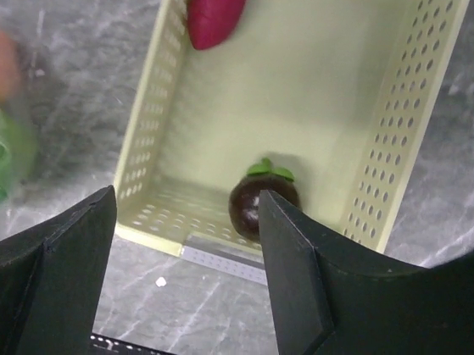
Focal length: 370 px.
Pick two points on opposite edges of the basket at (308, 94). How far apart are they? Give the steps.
Actual span ≈ 20.9 cm
Edges: (148, 51), (425, 129)
Span in the image = √((425 - 148)² + (129 - 51)²) = 288 px
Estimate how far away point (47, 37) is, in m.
0.367
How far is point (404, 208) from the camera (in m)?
0.349
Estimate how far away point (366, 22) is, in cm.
34.0
